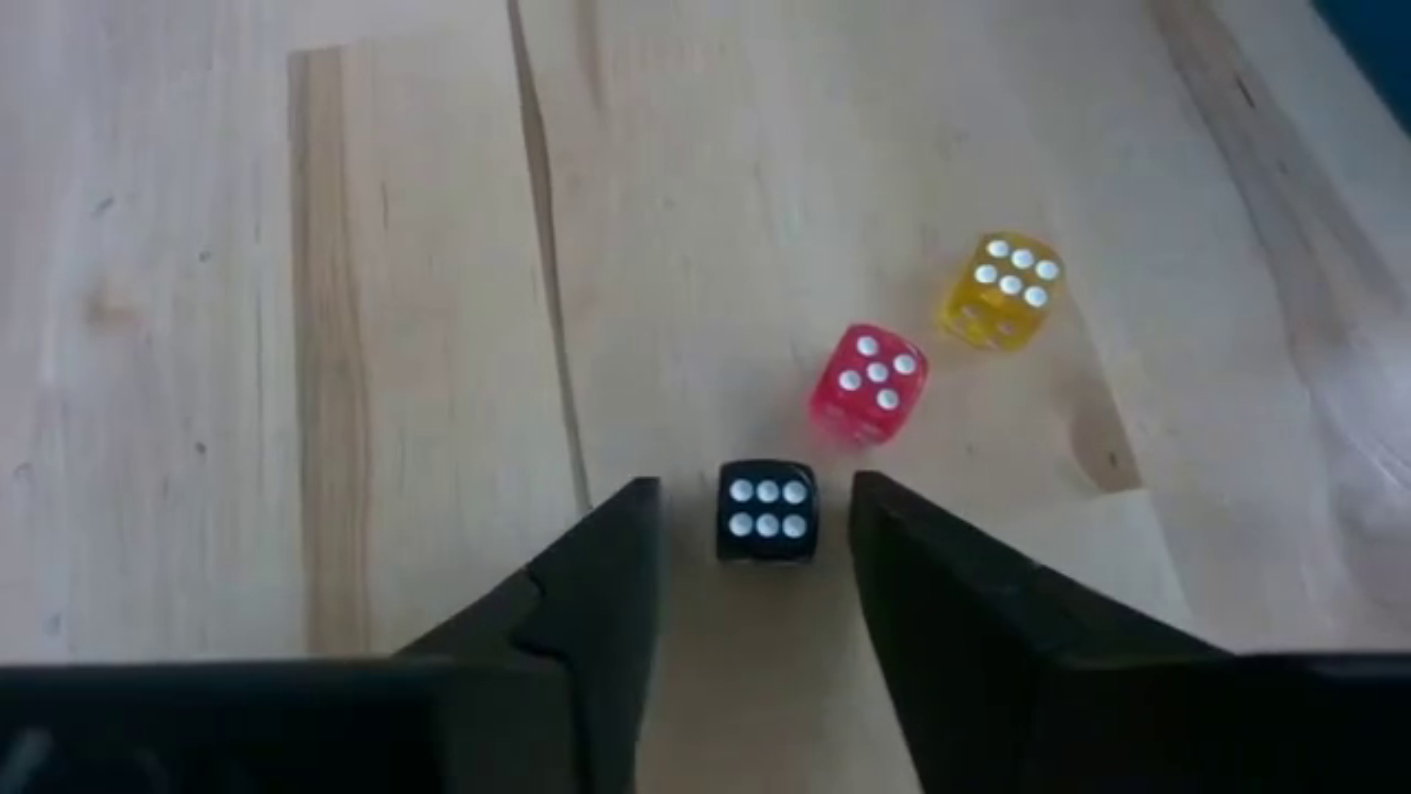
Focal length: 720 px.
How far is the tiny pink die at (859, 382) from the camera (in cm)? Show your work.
Actual span ≈ 1.4 cm
Edge pixels: (827, 366), (911, 409)
Span in pixels = √((911 - 827)² + (409 - 366)²) = 94 px
Distance from the camera = focal length × actual span / span in pixels = 720 × 1.4 / 94 = 10.7 cm
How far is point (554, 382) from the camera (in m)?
0.118
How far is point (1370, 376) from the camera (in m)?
0.115
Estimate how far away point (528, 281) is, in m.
0.123
